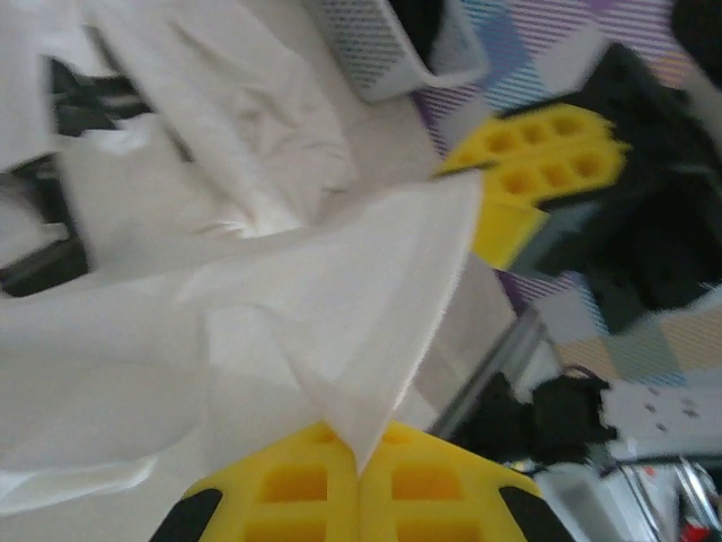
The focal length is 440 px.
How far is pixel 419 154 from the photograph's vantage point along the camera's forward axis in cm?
64.7

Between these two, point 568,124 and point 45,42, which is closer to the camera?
point 568,124

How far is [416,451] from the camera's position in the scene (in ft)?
0.24

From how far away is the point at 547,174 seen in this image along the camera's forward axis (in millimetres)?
154

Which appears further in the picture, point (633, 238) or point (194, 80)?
point (194, 80)

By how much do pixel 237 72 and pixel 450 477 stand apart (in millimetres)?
453

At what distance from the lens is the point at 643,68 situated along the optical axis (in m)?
0.17

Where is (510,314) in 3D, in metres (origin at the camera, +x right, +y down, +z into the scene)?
(0.242, 0.065, 0.688)

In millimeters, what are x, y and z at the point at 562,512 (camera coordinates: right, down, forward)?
(285, 329, 602)

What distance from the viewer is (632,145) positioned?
15.1 cm

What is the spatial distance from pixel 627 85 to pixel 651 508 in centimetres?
97.2

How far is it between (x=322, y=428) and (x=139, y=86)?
0.33 meters

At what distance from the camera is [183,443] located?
287mm

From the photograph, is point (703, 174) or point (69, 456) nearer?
point (703, 174)

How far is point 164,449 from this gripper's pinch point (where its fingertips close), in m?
0.23

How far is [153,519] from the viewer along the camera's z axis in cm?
26.2

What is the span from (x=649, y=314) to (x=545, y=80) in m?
0.59

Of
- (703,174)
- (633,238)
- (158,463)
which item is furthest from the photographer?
(158,463)

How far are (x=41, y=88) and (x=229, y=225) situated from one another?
0.470ft

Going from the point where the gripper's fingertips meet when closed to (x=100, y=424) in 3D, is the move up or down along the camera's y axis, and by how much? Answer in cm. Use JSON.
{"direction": "down", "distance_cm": 5.4}

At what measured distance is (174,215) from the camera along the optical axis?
33.2cm

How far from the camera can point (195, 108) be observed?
33.3 cm

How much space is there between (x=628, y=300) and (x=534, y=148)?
72 millimetres

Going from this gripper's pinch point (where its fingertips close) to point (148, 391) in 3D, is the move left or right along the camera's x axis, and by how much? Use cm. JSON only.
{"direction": "left", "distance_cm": 13.0}

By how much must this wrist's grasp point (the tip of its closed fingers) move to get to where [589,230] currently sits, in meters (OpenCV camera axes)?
(0.081, -0.050, 0.061)

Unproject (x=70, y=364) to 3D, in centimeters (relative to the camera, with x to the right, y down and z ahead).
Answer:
(-16.6, 5.4, 25.7)

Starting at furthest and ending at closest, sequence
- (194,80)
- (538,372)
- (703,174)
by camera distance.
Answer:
(538,372) > (194,80) > (703,174)
